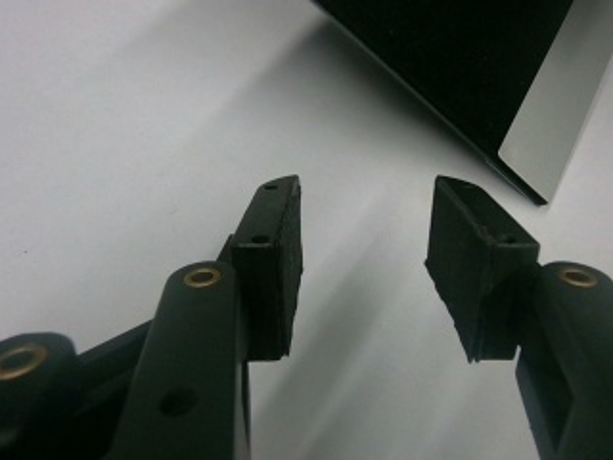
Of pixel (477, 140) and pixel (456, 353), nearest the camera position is pixel (456, 353).
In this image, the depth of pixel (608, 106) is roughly 0.173 m.
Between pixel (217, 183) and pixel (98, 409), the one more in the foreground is pixel (98, 409).
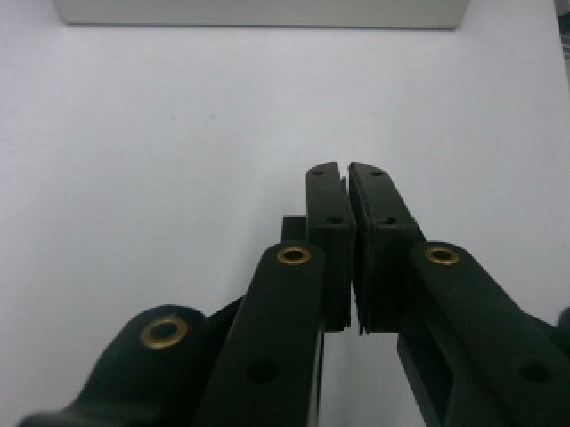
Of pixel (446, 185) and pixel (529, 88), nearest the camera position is pixel (446, 185).
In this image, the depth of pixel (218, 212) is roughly 0.128 m.
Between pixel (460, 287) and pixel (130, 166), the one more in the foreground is pixel (460, 287).
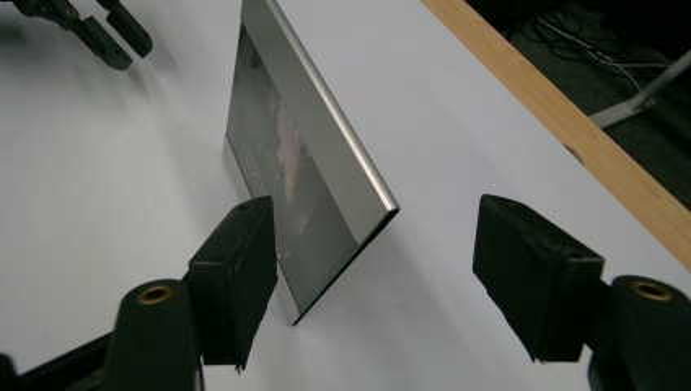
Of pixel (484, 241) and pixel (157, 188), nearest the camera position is pixel (484, 241).
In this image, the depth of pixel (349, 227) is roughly 0.151 m.
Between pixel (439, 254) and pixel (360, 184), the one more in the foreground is pixel (360, 184).
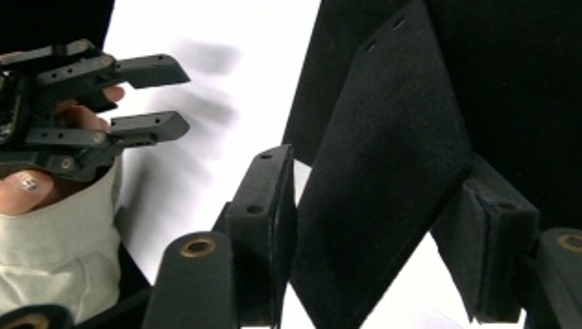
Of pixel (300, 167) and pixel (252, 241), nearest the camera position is pixel (252, 241).
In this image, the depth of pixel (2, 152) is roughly 0.244 m.
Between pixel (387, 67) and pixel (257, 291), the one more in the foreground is pixel (257, 291).
